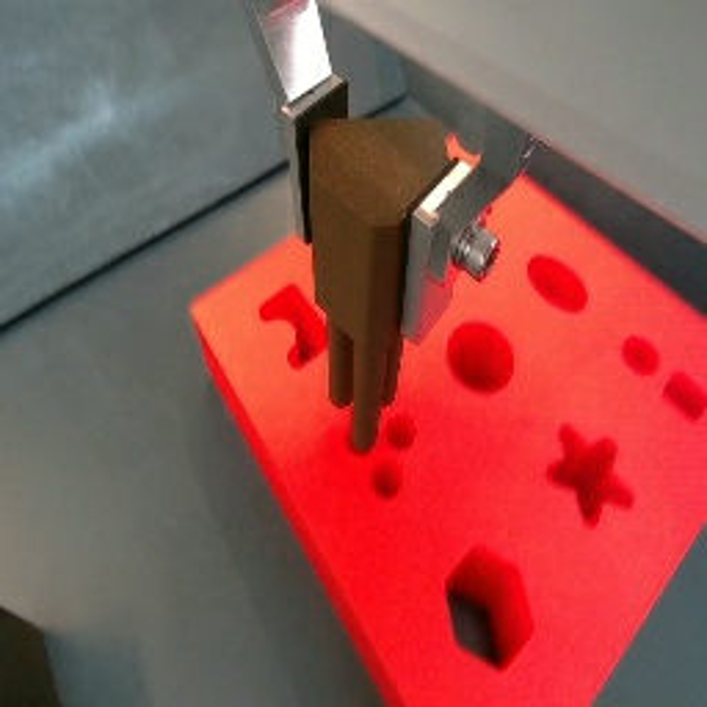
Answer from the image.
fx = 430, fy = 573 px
How far from the camera would you say the spot at (53,506) is? The spot at (53,506) is at a depth of 242 mm.
How far from the camera would you say the spot at (490,161) is? The spot at (490,161) is at a depth of 103 mm.
How far from the camera would you say the spot at (139,534) is? The spot at (139,534) is at a depth of 234 mm.
How far from the camera would you say the spot at (476,357) is? The spot at (476,357) is at a depth of 250 mm.
How far from the camera would you say the spot at (528,327) is? The spot at (528,327) is at a depth of 238 mm.
How far from the camera would you say the spot at (161,98) is? The spot at (161,98) is at a depth of 342 mm.
Q: distance between the spot at (20,56) and the spot at (161,98)? A straight line from the spot at (20,56) to the spot at (161,98) would be 92 mm long.
